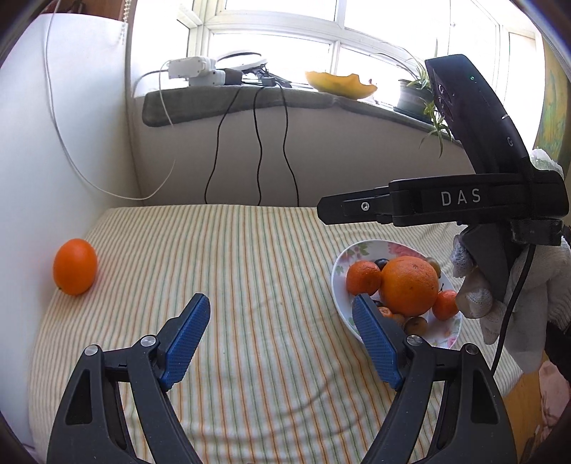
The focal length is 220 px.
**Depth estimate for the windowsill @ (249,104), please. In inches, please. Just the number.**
15.0

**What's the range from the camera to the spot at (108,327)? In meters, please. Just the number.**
0.169

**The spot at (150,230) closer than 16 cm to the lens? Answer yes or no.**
no

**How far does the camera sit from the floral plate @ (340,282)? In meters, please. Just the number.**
0.227

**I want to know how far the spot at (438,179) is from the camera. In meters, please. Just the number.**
0.081

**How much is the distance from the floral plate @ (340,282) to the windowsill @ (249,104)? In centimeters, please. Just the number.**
37.5

